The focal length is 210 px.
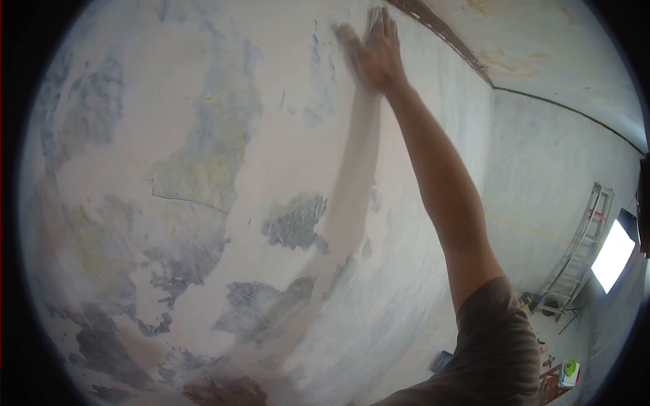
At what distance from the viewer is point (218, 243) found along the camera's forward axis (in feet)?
0.615

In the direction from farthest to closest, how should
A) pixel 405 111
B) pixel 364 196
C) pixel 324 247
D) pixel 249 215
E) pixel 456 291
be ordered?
1. pixel 364 196
2. pixel 324 247
3. pixel 405 111
4. pixel 456 291
5. pixel 249 215

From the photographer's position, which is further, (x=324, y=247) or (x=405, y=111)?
(x=324, y=247)

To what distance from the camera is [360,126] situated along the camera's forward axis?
289 mm

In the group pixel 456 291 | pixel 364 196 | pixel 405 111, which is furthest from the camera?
pixel 364 196

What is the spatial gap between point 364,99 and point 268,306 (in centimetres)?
33.0

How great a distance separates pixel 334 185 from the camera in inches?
11.30

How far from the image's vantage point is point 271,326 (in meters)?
0.275

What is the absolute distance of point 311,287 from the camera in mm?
313

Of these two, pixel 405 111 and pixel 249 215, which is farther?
pixel 405 111

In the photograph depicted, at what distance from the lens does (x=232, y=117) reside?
0.162 meters

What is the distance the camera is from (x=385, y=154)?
0.355 metres

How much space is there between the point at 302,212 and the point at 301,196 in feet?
0.070

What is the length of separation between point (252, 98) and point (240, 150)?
0.174 feet

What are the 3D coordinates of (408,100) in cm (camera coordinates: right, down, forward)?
(9.8, -14.3, 24.9)

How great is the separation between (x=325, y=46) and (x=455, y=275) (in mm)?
341

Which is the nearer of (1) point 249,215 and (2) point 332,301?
(1) point 249,215

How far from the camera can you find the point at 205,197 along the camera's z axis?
0.166 metres

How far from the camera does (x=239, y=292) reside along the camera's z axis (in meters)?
0.219

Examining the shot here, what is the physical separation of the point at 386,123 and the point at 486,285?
0.294 meters

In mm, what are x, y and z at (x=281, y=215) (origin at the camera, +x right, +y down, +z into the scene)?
(-64, 13, 237)

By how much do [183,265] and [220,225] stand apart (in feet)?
0.196

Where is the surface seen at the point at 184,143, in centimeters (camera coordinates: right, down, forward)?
(-12.9, -5.2, 13.6)
